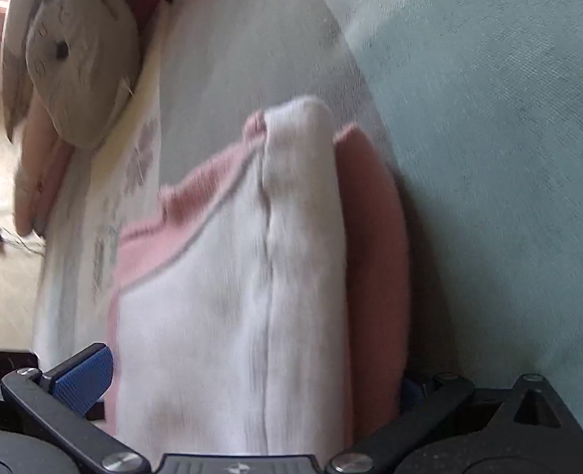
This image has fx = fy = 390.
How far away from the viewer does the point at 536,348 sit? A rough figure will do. I'd estimate 10cm.
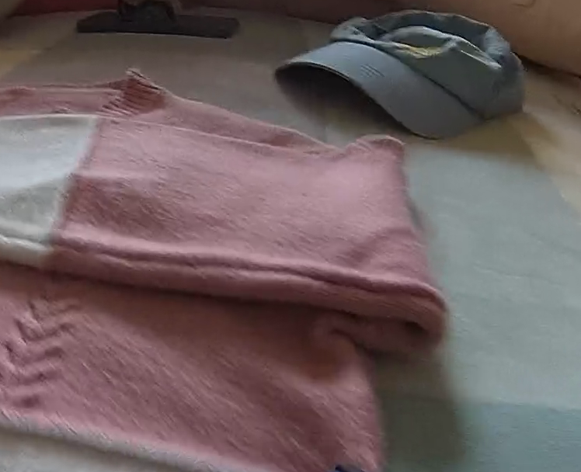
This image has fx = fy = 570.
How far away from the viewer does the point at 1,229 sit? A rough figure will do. I'd estimate 20cm.
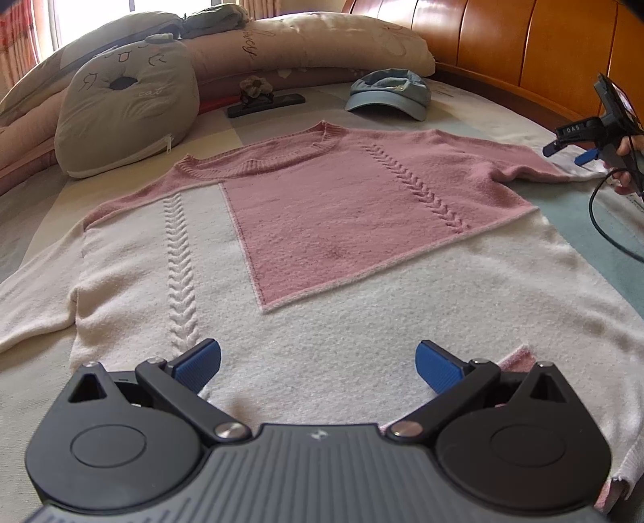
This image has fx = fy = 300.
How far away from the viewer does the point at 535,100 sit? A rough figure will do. I'd estimate 53cm.
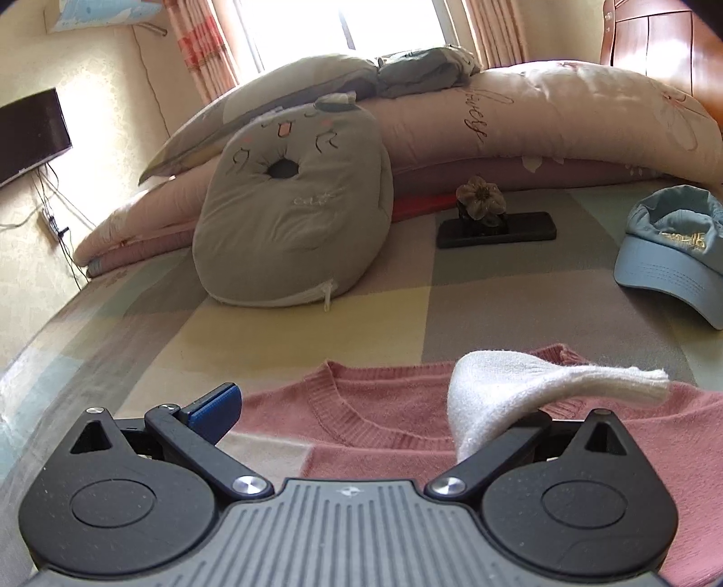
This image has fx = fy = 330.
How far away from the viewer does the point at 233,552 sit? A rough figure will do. I'd estimate 4cm.
